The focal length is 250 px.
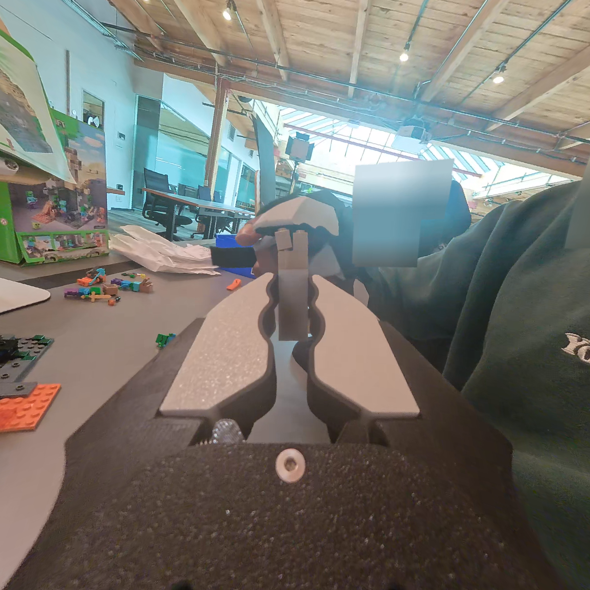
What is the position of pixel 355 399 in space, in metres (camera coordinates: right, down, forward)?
(0.016, 0.028, 0.066)

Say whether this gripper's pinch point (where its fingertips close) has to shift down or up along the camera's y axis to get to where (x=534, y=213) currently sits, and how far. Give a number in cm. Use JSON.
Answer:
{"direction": "up", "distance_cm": 8.9}

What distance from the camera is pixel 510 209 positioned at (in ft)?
1.035

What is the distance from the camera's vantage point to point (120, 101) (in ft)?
15.948

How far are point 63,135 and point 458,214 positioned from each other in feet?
2.123

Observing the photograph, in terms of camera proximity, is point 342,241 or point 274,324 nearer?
point 274,324

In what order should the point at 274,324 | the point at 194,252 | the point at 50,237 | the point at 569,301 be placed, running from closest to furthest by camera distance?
the point at 274,324 < the point at 569,301 < the point at 50,237 < the point at 194,252

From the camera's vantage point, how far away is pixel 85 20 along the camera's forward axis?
3.934m

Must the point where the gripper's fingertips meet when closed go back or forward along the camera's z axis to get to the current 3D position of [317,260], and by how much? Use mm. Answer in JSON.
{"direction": "forward", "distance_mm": 59}

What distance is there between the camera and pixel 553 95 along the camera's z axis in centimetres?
332.0

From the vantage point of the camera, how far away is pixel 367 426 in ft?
0.202

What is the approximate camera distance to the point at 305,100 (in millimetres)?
4574

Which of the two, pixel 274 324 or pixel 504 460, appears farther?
pixel 504 460

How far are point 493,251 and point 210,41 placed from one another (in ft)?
18.695

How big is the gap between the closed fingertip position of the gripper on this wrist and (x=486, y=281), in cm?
30.0

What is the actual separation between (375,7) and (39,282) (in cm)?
437.4

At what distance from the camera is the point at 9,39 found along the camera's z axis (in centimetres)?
33.2

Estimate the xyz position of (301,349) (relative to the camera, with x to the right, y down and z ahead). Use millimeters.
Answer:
(11, 84, 380)

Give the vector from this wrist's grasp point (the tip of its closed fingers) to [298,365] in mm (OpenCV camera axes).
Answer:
(6, 114, 225)

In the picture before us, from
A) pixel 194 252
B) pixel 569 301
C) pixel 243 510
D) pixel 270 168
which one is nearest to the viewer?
pixel 243 510

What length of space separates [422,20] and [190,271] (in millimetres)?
4254

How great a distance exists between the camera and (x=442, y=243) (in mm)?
215

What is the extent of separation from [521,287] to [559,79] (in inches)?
183.81

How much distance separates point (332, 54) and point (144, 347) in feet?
17.196

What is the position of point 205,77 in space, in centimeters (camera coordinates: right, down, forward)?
(-170.3, -414.7, 472.2)

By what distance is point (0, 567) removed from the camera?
0.125 m

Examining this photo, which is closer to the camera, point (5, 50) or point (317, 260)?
point (317, 260)
